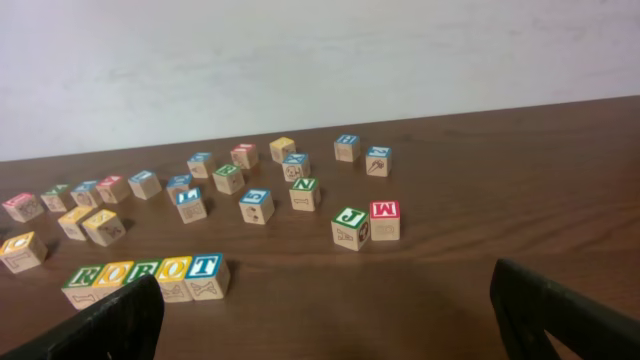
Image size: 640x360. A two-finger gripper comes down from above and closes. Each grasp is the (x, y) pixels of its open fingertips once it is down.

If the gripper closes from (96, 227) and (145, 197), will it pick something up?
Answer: No

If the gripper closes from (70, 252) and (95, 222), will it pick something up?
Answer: No

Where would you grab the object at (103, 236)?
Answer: [[77, 251], [132, 216]]

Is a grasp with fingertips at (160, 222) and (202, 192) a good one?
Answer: No

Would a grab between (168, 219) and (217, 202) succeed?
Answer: Yes

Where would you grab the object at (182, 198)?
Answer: [[173, 216], [214, 203]]

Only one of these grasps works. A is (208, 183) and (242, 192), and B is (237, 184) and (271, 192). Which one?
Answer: A

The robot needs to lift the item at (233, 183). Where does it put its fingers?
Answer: [[209, 190], [249, 176]]

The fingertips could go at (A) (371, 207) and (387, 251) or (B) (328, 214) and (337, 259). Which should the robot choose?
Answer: A

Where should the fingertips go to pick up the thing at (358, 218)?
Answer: [[388, 249], [402, 209]]

